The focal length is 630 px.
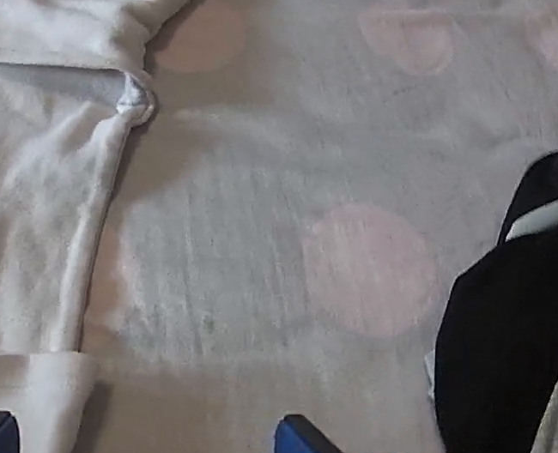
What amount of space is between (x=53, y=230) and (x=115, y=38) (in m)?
0.112

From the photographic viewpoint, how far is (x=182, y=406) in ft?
0.882

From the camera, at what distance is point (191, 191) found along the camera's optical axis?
0.327 m

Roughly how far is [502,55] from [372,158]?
0.168 meters

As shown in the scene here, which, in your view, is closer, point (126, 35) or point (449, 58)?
point (126, 35)

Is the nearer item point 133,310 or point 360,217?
point 133,310

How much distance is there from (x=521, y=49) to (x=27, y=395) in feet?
1.380

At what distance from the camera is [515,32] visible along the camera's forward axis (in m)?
0.471

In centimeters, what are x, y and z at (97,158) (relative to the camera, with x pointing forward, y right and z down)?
(31.1, -9.0, -3.5)

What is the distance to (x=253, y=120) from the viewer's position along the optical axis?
36.0 cm

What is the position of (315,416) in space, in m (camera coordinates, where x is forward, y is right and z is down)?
(0.280, 0.018, 0.084)

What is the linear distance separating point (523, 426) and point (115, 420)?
181mm

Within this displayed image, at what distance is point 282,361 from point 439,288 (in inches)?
3.84

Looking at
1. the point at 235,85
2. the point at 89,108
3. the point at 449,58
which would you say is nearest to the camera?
the point at 89,108

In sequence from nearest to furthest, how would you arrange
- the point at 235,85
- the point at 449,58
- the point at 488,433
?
the point at 488,433
the point at 235,85
the point at 449,58

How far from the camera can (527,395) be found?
0.272 meters

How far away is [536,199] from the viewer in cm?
36.8

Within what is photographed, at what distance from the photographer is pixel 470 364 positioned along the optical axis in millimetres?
291

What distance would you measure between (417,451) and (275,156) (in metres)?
0.171

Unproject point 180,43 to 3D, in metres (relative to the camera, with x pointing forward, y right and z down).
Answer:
(0.378, -0.057, -0.112)

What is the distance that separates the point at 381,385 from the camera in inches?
11.65

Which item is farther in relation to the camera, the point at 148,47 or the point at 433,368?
the point at 148,47

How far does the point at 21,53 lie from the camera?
0.326 meters
